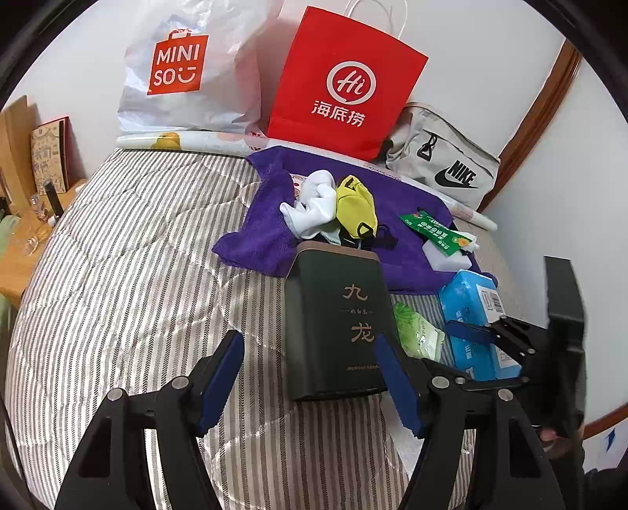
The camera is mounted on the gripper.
(1) Say the depth of the striped bed seen at (130,274). I need it in millimetres.
Solution: 186 mm.
(2) Say the depth of the purple towel seen at (267,232). I need it in millimetres.
Solution: 223 mm.
(3) Say the depth of the surface at (325,473). I need it in millimetres.
Solution: 147 mm.
(4) Say the depth of the dark box seen at (337,321). I need it in millimetres.
Solution: 162 mm.
(5) Say the depth of the surface at (212,421). I need it in millimetres.
Solution: 68 mm.
(6) Say the depth of the white sock seen at (314,204). I need it in millimetres.
Solution: 241 mm.
(7) Compare the surface at (269,67) with the surface at (264,192): which one is closer to the camera?
Solution: The surface at (264,192).
